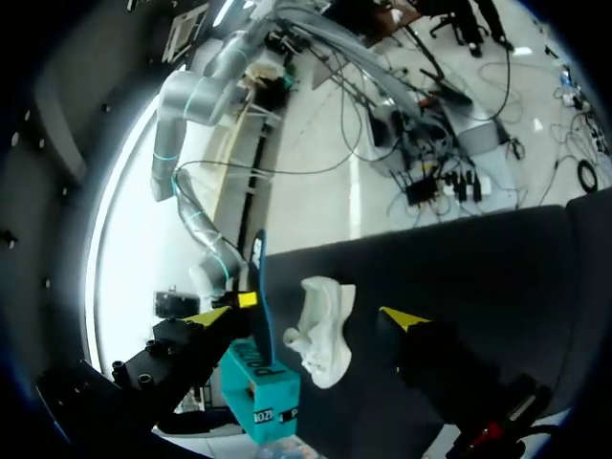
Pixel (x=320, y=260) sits 59 centimeters from the camera.
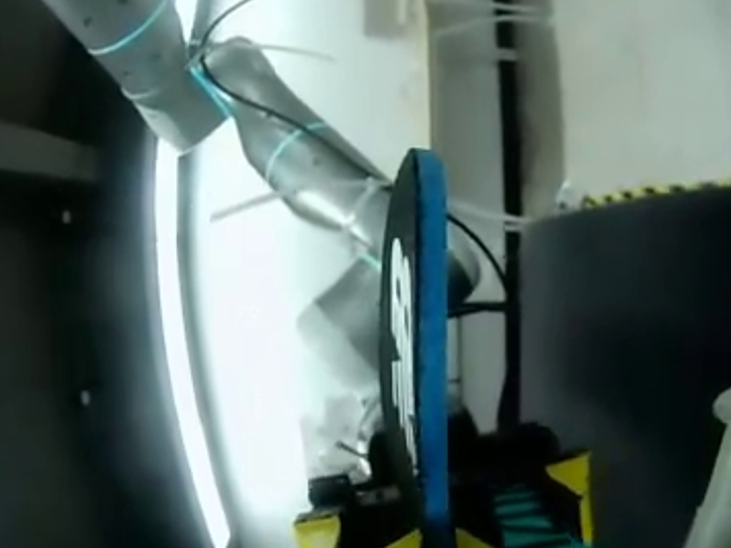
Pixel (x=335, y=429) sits 298 centimeters from the camera.
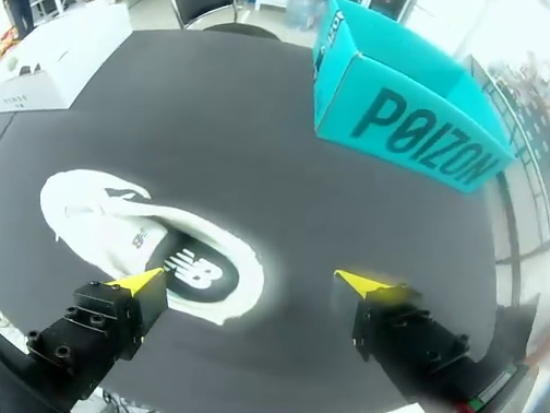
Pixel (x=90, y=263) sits 21 centimeters from the camera.
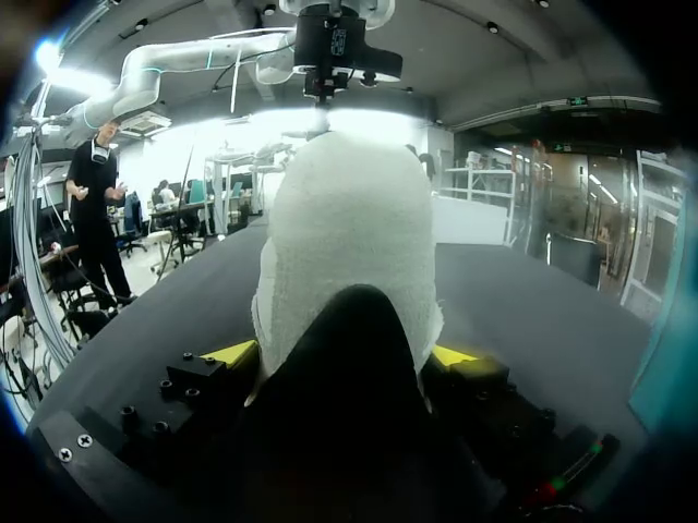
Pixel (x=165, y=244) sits 238 centimeters from the camera.
